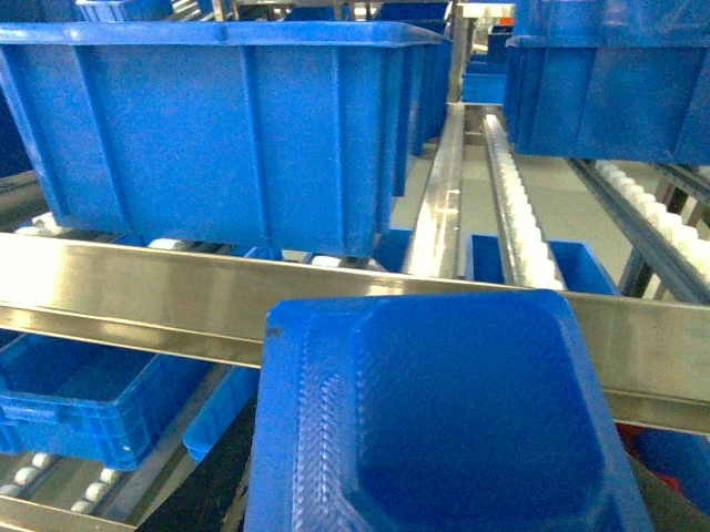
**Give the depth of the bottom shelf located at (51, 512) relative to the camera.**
Roughly 737 mm.

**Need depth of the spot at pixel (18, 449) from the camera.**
Roughly 830 mm.

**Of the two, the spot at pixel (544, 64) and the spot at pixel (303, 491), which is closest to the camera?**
The spot at pixel (303, 491).

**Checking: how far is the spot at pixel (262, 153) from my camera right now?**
Roughly 337 mm.

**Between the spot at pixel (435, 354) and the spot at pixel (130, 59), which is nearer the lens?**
The spot at pixel (435, 354).

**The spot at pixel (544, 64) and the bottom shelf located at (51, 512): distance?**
Roughly 1049 mm.

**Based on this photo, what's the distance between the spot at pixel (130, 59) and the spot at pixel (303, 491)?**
Roughly 361 mm.

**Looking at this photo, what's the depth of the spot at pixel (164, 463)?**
Roughly 808 mm.

